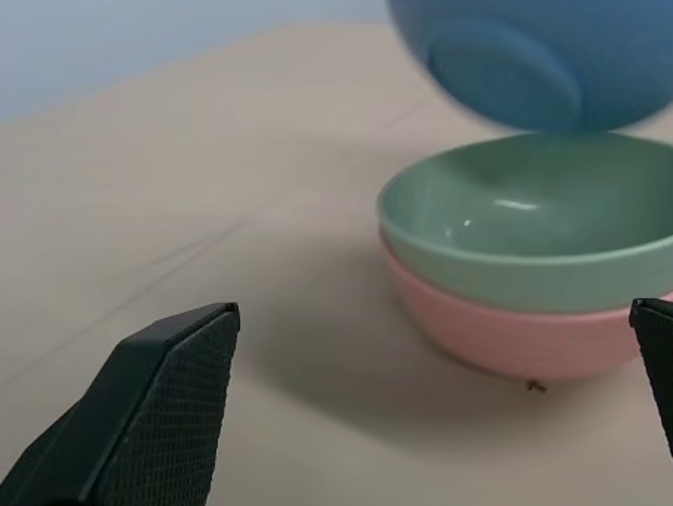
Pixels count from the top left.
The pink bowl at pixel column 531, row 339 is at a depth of 20.2 centimetres.
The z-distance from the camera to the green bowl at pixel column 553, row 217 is 28.0 centimetres.
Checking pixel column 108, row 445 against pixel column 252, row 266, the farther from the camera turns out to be pixel column 252, row 266.
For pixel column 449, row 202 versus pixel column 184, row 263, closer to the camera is pixel column 449, row 202.
